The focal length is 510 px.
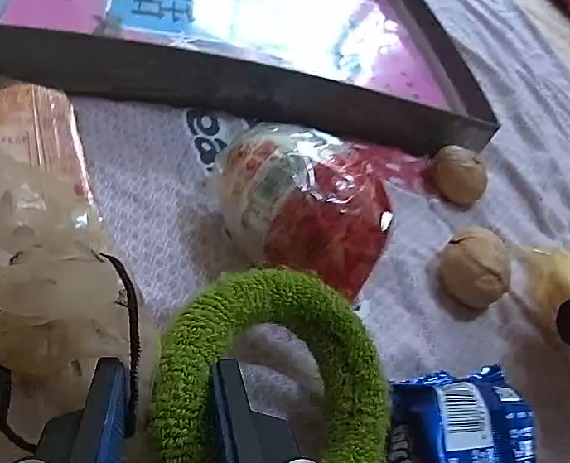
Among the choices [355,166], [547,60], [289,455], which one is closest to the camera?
[289,455]

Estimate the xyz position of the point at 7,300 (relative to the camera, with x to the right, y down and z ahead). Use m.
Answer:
(-0.053, 0.013, 0.088)

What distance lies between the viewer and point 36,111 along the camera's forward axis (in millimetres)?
169

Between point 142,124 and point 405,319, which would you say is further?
point 142,124

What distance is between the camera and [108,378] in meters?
0.098

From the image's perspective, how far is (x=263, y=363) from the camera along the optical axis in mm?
165

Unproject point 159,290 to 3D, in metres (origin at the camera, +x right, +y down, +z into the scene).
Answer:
(-0.042, 0.020, 0.170)

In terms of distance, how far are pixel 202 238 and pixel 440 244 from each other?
4.58 inches

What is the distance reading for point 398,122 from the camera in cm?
27.4

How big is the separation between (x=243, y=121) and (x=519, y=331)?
16.9cm

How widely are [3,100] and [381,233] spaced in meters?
0.146

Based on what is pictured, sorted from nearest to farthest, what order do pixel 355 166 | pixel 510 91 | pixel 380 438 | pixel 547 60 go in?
1. pixel 380 438
2. pixel 355 166
3. pixel 510 91
4. pixel 547 60

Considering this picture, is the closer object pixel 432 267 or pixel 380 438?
pixel 380 438

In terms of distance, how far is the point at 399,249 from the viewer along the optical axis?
0.741ft

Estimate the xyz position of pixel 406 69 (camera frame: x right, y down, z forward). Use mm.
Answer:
(90, -114, 346)

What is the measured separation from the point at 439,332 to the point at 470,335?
0.057 ft

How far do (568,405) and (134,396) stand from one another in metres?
0.201

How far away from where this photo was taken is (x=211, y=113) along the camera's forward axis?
247mm

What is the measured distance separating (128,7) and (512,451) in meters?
0.298

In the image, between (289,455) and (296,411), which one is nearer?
(289,455)

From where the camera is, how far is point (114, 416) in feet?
0.298

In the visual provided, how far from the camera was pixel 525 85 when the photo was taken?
0.429 m

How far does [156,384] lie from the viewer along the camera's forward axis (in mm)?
115
